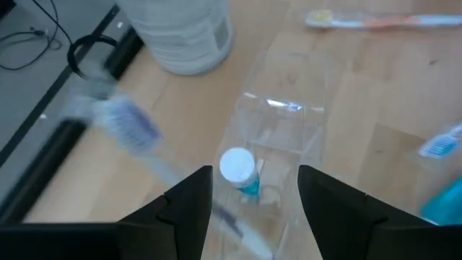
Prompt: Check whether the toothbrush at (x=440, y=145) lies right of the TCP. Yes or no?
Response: yes

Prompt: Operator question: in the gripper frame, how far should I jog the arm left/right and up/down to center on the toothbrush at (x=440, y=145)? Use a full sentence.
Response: The in-plane displacement from the gripper axis to the toothbrush at (x=440, y=145) amounts to 18.1 centimetres to the right and 2.9 centimetres down.

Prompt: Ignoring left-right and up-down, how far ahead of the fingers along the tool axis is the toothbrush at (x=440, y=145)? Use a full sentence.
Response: In the gripper's forward direction, the gap from the tips to the toothbrush at (x=440, y=145) measures 10.0 centimetres.

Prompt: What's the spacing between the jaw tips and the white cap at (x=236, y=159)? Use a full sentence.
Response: Right now, the white cap at (x=236, y=159) is 3.9 centimetres from the gripper tips.

